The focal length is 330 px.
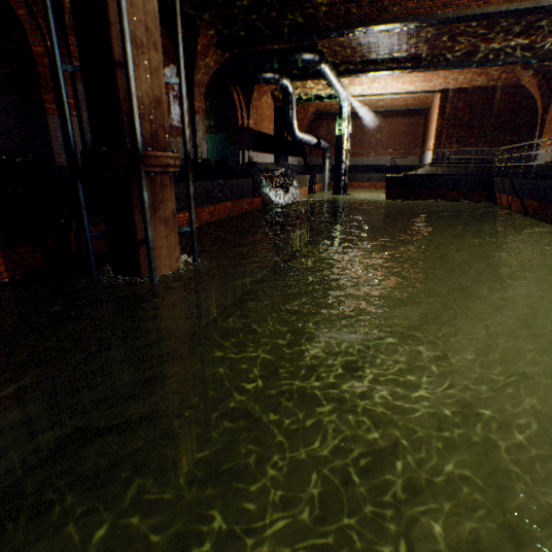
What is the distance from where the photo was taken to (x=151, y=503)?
220 inches

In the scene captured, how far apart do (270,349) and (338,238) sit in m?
12.9

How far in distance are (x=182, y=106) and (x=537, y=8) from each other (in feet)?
32.3

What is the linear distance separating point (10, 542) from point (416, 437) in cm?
718

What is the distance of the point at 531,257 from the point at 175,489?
1239cm

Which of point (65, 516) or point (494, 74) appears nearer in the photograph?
point (65, 516)

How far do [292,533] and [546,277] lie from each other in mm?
10004

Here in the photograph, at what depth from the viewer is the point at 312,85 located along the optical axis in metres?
18.1

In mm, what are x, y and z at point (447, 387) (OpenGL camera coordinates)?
(4555, -2962, -8726)

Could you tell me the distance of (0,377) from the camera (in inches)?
188

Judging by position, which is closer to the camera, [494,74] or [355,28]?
[355,28]

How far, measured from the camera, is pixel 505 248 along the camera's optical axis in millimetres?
13566

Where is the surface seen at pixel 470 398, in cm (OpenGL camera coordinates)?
(484, -304, -818)

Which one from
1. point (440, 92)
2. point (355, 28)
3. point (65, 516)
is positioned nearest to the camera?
point (65, 516)

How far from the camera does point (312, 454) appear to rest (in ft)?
22.7

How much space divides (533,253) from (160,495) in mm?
12615

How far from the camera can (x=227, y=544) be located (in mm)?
5220

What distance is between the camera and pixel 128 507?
547 cm

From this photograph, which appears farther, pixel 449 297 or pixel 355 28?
pixel 449 297

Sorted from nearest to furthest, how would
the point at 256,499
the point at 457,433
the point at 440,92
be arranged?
1. the point at 256,499
2. the point at 457,433
3. the point at 440,92

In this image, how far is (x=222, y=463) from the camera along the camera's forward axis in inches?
256

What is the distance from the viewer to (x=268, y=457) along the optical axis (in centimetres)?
678

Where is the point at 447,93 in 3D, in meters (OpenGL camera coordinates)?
(9.17, 9.77, -17.42)
